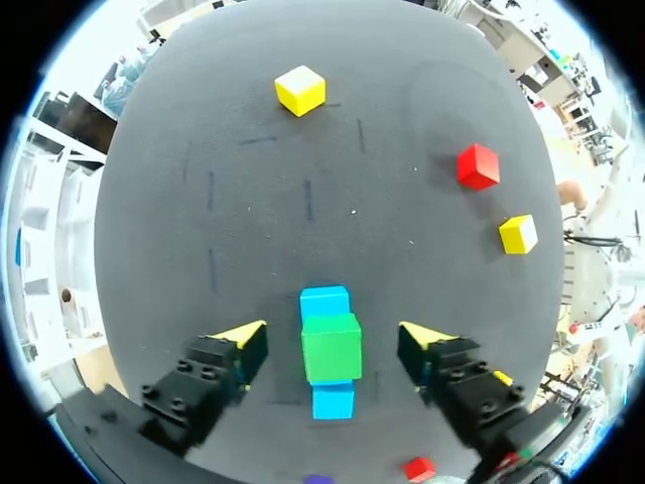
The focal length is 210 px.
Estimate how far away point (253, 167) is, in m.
0.16
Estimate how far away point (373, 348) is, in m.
0.16
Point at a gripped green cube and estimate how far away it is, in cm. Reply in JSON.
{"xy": [330, 337], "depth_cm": 9.8}
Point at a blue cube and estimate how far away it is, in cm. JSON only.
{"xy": [333, 398], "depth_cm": 12.5}
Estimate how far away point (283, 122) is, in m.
0.16
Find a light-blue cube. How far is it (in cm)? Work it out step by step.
Pixel: (318, 301)
Edge pixels: (301, 305), (349, 296)
Size in pixels = sqrt((349 - 301)**2 + (305 - 296)**2) = 49 px
Physical size ~ 3.1 cm
Depth = focal length * physical size / size in pixels = 210 * 3.1 / 49 = 13.3 cm
